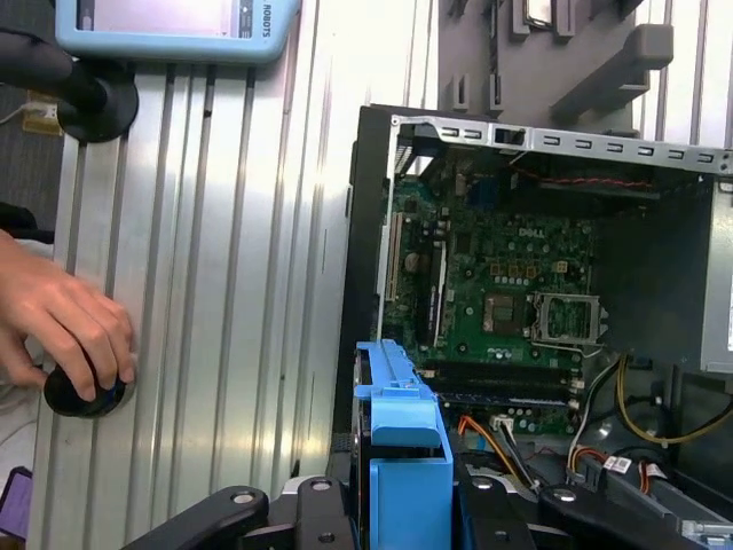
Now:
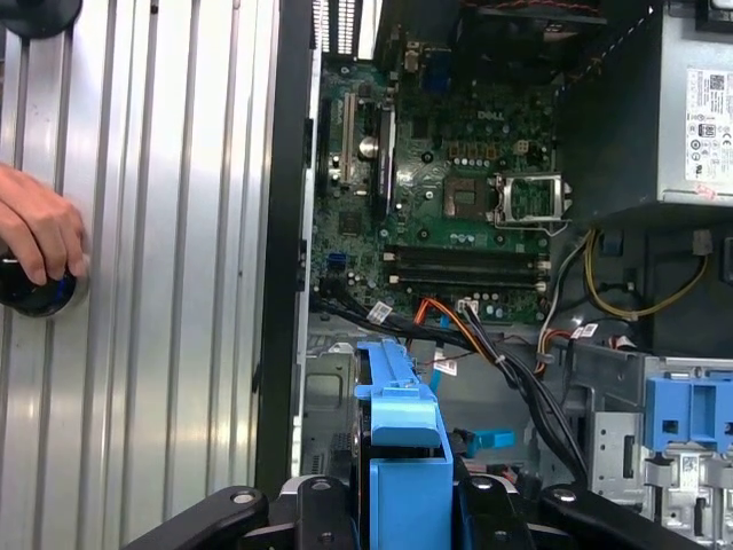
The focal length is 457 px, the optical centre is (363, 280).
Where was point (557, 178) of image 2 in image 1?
[593, 302]
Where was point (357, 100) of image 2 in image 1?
[404, 218]
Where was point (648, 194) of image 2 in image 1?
[690, 357]
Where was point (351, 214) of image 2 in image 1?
[392, 327]
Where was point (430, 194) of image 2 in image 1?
[470, 309]
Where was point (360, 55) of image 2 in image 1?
[407, 172]
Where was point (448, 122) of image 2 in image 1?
[490, 238]
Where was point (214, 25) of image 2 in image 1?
[264, 132]
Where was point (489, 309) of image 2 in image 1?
[522, 424]
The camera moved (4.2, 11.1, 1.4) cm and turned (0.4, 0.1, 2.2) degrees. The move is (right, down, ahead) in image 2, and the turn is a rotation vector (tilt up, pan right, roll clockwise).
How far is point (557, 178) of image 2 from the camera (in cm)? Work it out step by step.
In image 1: (593, 302)
Lens distortion: small
Corrected for the turn = (593, 302) rotated by (-0.4, -0.1, -2.2) degrees = (593, 296)
Shift in y = 296 − 178 = 118 px
Pixels from centre = 296 − 280 = 16 px
Depth = (focal length × move down − pixels from centre × move ahead) ÷ shift = (457 × 11.1 − 16 × 1.4) ÷ 118 = (5072.7 − 22.4) ÷ 118 = 5050.3 ÷ 118 = 42.8 cm
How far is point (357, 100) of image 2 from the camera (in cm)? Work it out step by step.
In image 1: (404, 218)
Lens distortion: small
Corrected for the turn = (404, 218) rotated by (-0.4, -0.1, -2.2) degrees = (401, 220)
Shift in y = 220 − 100 = 120 px
Pixels from centre = 220 − 280 = -60 px
Depth = (focal length × move down − pixels from centre × move ahead) ÷ shift = (457 × 11.1 − (-60) × 1.4) ÷ 120 = (5072.7 − (-84)) ÷ 120 = 5156.7 ÷ 120 = 43.0 cm
